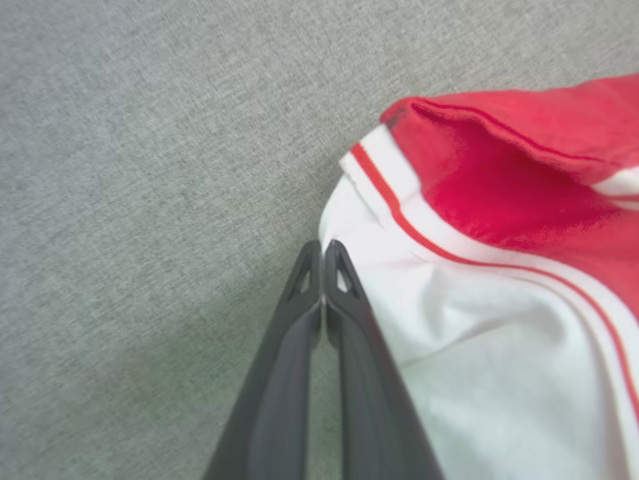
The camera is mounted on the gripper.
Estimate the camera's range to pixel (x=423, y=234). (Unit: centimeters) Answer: 12.1 centimeters.
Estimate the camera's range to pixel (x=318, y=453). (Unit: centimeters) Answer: 12.1 centimeters.
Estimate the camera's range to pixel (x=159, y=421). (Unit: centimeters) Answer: 11.3 centimeters.
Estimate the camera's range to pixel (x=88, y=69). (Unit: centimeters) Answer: 10.9 centimeters.
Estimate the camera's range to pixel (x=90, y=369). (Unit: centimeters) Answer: 10.9 centimeters.
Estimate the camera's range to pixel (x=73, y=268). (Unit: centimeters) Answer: 10.8 centimeters.
